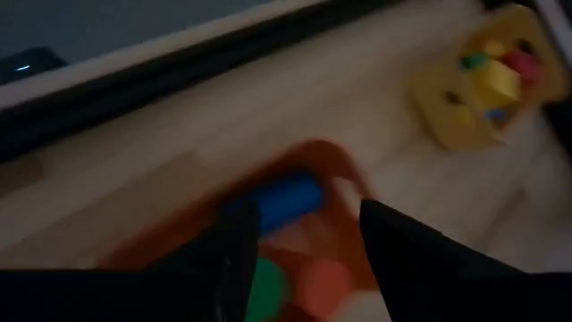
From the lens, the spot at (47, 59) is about 16.4 cm away.
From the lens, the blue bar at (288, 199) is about 18.0 cm away.
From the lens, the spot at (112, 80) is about 16.6 cm away.
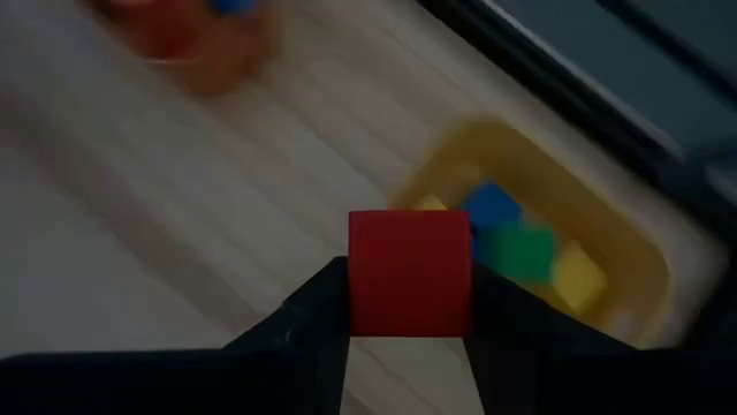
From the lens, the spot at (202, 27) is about 26.8 cm away.
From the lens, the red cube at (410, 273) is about 8.8 cm away.
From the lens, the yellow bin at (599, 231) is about 22.8 cm away.
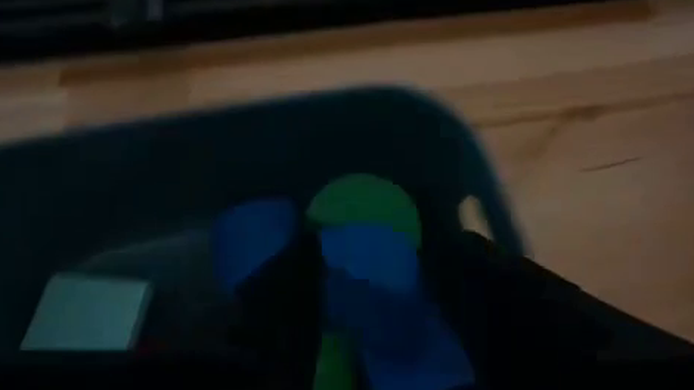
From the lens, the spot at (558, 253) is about 18.7 cm away.
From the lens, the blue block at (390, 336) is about 13.5 cm away.
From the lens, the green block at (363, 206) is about 15.1 cm away.
